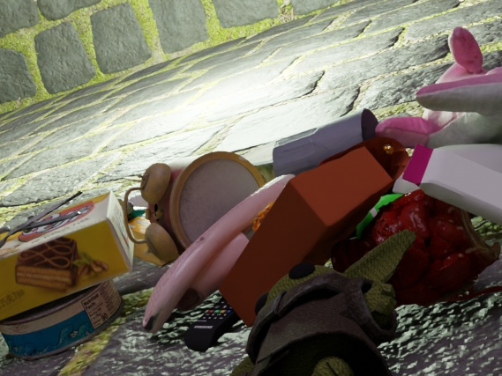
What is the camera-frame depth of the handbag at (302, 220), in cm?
66.0
